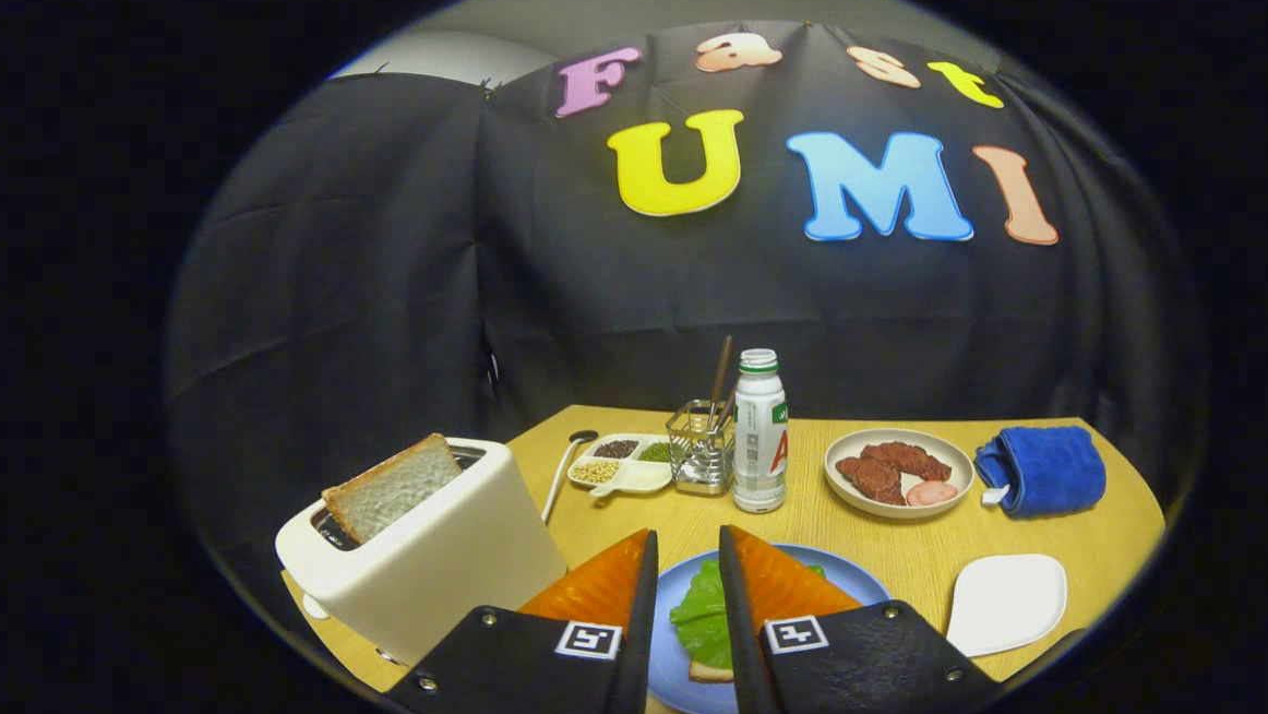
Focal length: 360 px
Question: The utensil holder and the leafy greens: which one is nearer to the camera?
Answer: the leafy greens

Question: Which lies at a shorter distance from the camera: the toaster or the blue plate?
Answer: the toaster

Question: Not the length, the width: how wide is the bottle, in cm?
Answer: 5.4 centimetres

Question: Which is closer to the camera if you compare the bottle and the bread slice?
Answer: the bread slice

